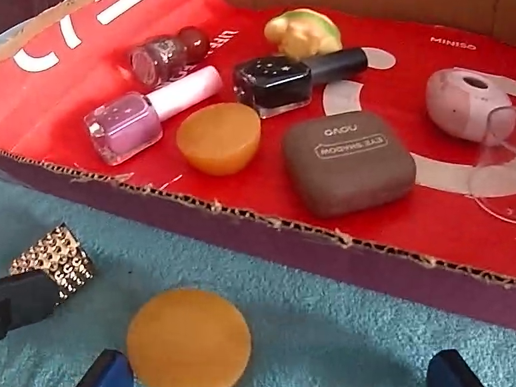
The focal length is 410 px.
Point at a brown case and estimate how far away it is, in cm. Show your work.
Pixel: (348, 164)
Edges: (289, 177), (405, 147)
Size in the image = sqrt((405 - 289)^2 + (177 - 147)^2) = 120 px
True size: about 4.8 cm
Distance from the camera = focal length * true size / size in the image = 410 * 4.8 / 120 = 16.4 cm
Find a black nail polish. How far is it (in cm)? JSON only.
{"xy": [278, 84], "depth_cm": 18.9}
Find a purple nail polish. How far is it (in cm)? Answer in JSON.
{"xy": [128, 124], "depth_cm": 18.5}
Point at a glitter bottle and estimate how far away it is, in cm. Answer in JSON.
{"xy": [161, 55], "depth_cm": 22.8}
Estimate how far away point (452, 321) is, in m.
0.129
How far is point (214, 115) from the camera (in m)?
0.176
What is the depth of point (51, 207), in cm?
18.3
